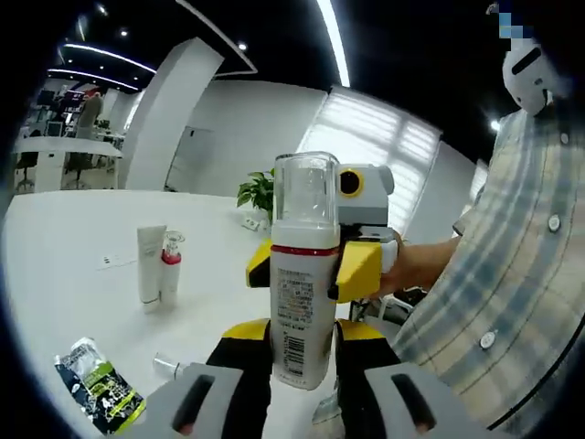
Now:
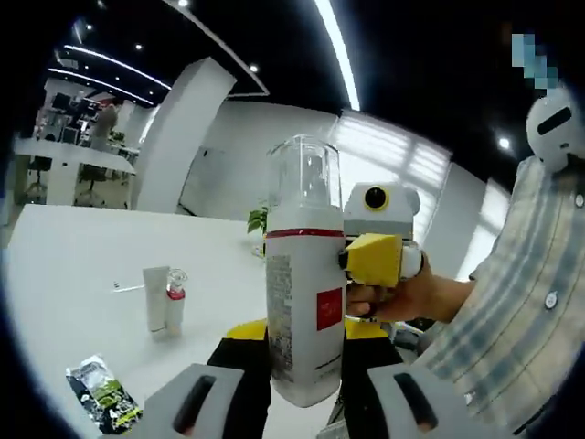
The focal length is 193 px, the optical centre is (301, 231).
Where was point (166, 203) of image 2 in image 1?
[153, 184]
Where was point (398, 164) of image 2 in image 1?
[388, 141]
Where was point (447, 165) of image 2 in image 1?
[436, 144]
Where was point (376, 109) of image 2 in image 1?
[367, 87]
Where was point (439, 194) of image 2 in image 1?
[428, 172]
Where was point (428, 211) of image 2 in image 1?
[416, 189]
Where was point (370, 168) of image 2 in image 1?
[360, 145]
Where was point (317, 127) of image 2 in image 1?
[306, 104]
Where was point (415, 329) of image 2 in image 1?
[404, 304]
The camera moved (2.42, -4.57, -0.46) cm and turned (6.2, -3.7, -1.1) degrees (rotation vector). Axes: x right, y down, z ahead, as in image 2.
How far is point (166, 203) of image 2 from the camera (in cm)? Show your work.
In image 1: (153, 184)
Lens distortion: too large to triangulate
Depth: about 236.2 cm
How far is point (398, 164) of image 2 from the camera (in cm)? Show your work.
In image 1: (388, 141)
Lens distortion: too large to triangulate
Depth: about 212.1 cm
